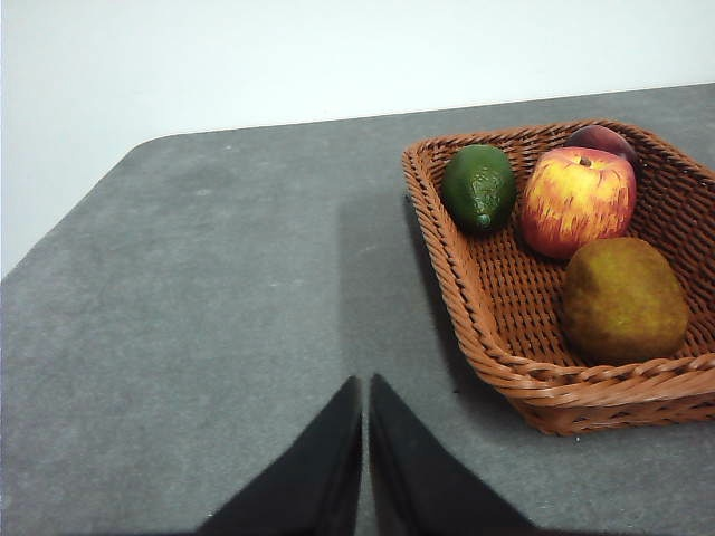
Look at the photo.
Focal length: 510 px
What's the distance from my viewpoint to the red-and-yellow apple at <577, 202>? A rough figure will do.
Maybe 31 centimetres.
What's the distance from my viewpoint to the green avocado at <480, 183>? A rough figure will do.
Maybe 36 centimetres.
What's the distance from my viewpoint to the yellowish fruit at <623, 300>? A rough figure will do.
Maybe 25 centimetres.
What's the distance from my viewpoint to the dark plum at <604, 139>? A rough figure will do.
Maybe 37 centimetres.
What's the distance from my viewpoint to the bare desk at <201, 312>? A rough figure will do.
Maybe 35 centimetres.
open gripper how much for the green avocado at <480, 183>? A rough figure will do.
My estimate is 5 centimetres.
